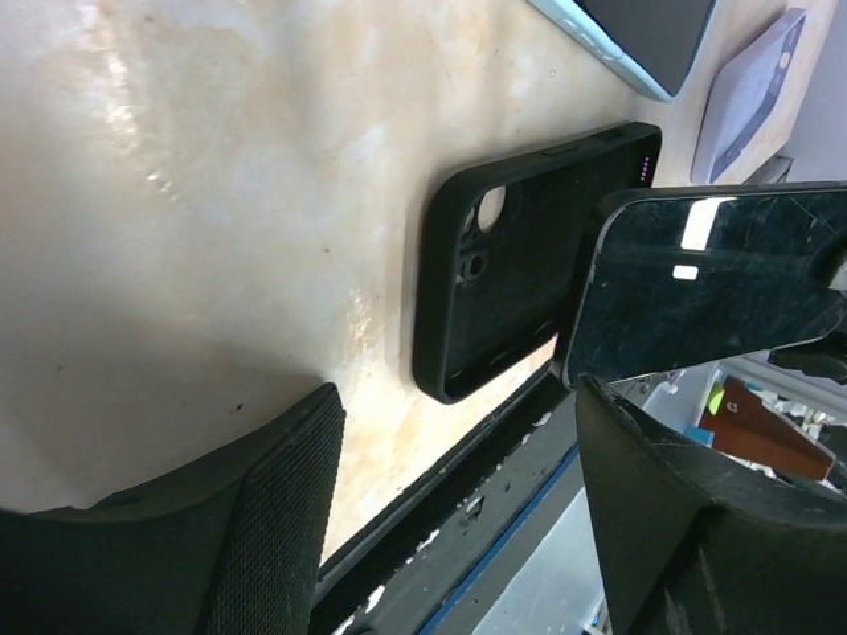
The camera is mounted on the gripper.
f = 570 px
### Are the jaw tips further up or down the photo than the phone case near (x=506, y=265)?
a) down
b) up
a) down

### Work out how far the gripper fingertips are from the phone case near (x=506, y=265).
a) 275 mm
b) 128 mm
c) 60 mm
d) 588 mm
c) 60 mm

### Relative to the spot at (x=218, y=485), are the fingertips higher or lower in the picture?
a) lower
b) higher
b) higher

